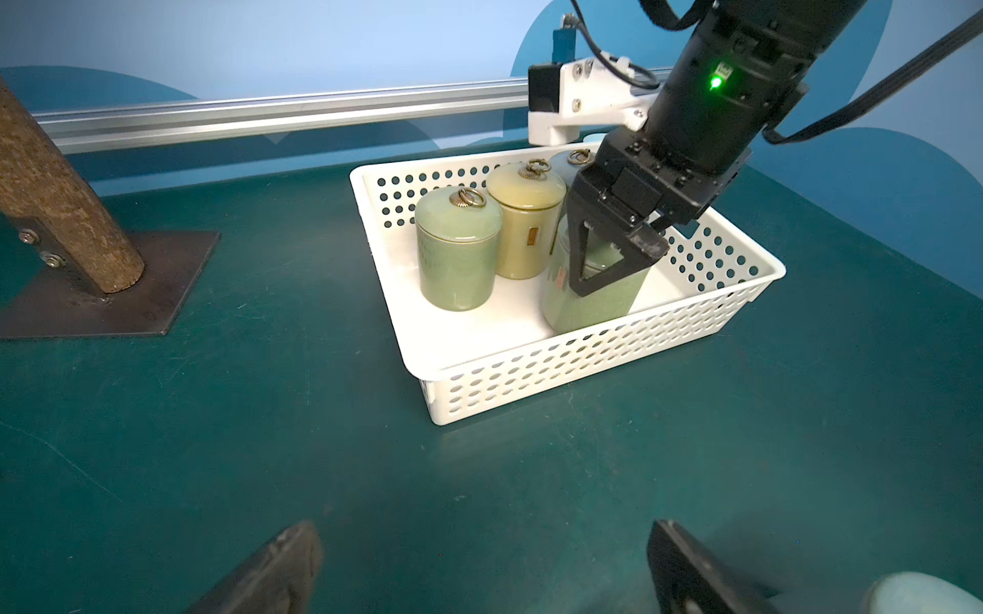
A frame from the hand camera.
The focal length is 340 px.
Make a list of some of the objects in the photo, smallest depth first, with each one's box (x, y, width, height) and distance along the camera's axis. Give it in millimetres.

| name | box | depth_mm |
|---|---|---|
| white plastic basket | [350, 143, 435, 282] | 316 |
| silver metal rail | [34, 78, 493, 76] | 363 |

